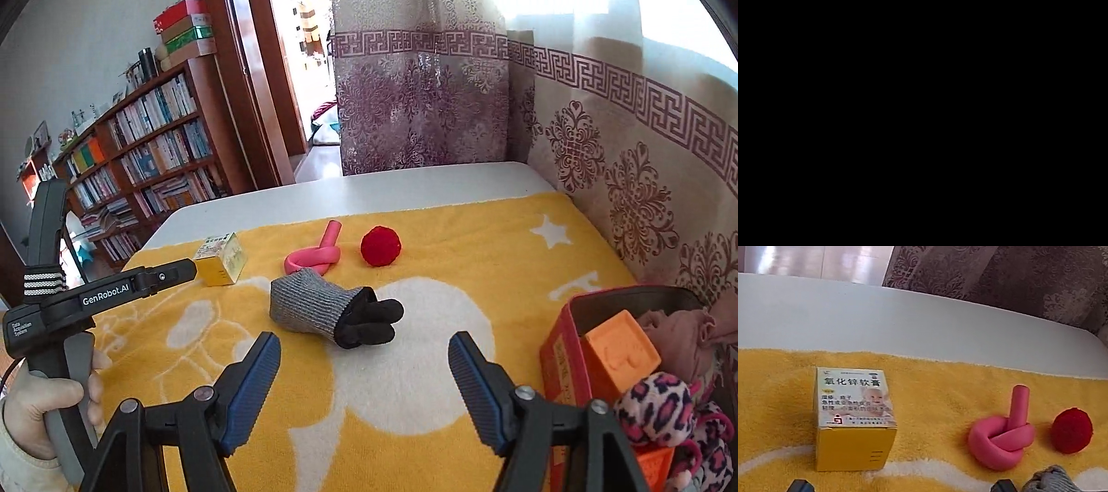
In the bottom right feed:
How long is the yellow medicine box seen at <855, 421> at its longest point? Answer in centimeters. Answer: 6.4 cm
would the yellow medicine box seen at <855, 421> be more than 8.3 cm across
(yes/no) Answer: no
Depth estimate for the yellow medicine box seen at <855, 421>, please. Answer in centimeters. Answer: 17.2 cm
